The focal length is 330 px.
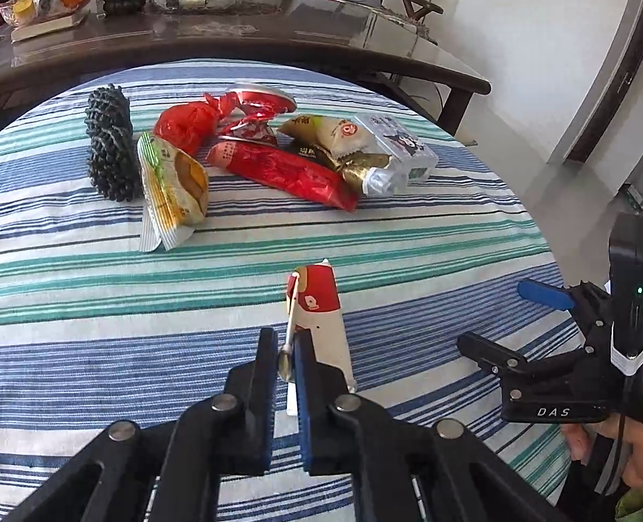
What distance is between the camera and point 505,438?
0.561 ft

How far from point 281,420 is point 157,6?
0.717m

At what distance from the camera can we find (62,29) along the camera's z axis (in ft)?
1.176

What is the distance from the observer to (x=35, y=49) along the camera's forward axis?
297 millimetres

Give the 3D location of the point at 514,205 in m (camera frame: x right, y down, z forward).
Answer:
(0.242, -0.066, 0.357)

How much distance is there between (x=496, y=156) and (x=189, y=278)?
1714 mm

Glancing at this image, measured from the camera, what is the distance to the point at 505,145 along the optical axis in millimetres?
1643

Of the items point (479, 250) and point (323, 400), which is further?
point (479, 250)

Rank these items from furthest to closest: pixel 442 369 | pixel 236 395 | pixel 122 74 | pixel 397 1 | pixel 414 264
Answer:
pixel 397 1
pixel 122 74
pixel 414 264
pixel 442 369
pixel 236 395

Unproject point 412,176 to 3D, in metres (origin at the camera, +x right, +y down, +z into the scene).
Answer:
(0.086, -0.078, 0.295)

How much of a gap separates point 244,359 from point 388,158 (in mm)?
188

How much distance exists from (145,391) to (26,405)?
7.1 cm

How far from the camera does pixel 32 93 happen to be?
307mm

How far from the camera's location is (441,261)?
0.252 m

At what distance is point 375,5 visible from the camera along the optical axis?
5.157ft

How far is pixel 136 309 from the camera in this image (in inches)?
6.40

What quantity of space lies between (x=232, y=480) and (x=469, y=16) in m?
2.969

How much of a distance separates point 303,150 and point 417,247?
0.127 meters

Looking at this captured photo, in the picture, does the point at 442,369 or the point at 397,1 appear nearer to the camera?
the point at 442,369

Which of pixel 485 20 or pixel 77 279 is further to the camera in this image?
pixel 485 20

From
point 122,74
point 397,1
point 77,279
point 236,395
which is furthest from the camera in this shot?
point 397,1

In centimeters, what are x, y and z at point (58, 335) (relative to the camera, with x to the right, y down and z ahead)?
(-14.3, 4.4, 13.6)

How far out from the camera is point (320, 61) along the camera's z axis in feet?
1.557
